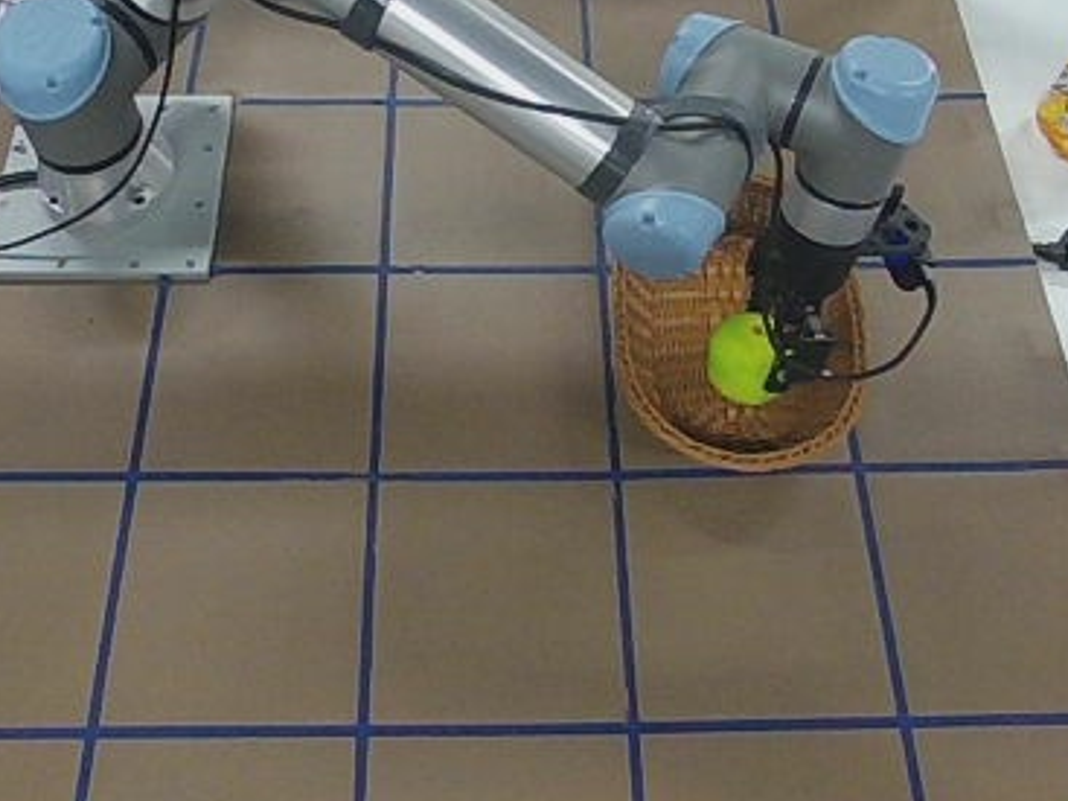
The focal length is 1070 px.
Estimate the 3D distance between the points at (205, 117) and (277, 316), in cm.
28.6
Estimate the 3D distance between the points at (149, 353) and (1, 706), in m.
0.364
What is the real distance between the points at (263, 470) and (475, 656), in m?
0.280
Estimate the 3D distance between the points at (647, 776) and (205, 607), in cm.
42.8
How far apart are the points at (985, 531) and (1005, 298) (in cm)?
27.2
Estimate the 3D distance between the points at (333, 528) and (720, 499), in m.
0.378
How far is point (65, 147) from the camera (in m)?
1.082
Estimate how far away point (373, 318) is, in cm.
115.2
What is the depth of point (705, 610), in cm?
99.9
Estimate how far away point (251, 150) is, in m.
1.267
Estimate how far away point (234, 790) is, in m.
0.926
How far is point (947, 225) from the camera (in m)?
1.200
